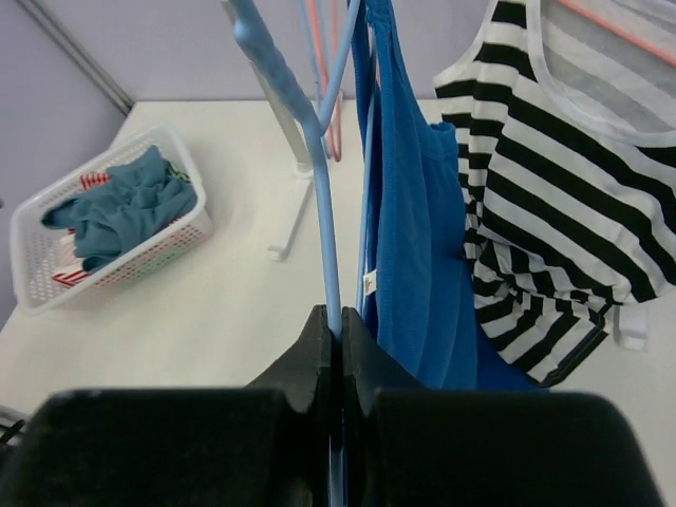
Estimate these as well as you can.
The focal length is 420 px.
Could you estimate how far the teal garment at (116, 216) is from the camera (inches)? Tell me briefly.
The teal garment at (116, 216) lies at roughly 26 in from the camera.
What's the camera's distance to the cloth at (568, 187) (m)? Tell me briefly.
Relative to the camera, the cloth at (568, 187) sits at a depth of 0.43 m.
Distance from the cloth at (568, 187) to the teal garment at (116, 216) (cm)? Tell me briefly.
The straight-line distance between the teal garment at (116, 216) and the cloth at (568, 187) is 64 cm.
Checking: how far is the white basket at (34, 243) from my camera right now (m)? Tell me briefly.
Looking through the camera, the white basket at (34, 243) is about 0.74 m away.
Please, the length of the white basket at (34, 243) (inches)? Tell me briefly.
In real life, the white basket at (34, 243) is about 14 in long.
